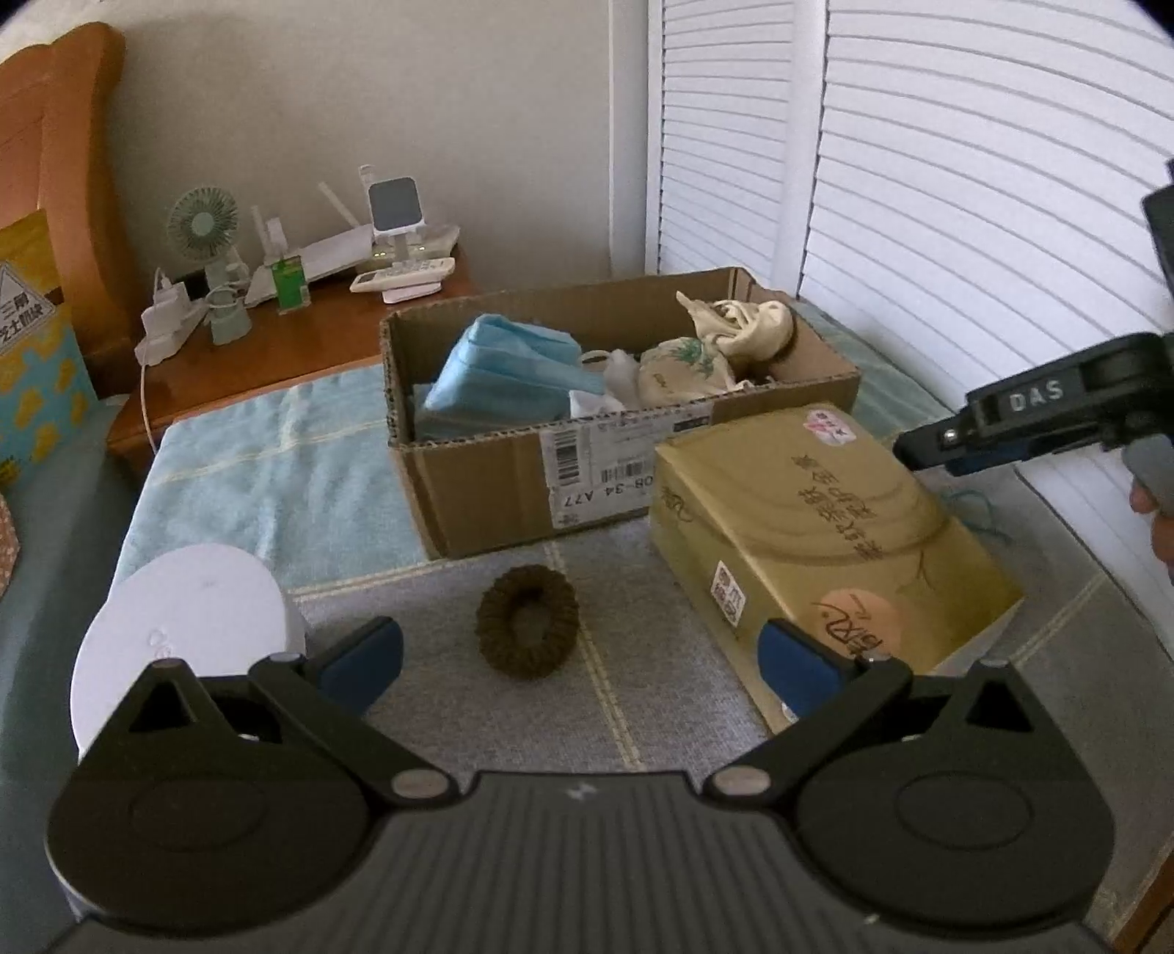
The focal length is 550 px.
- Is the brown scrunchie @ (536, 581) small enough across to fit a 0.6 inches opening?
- No.
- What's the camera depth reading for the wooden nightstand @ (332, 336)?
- Approx. 22.1 inches.
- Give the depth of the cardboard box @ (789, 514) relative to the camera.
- Approx. 7.1 inches.
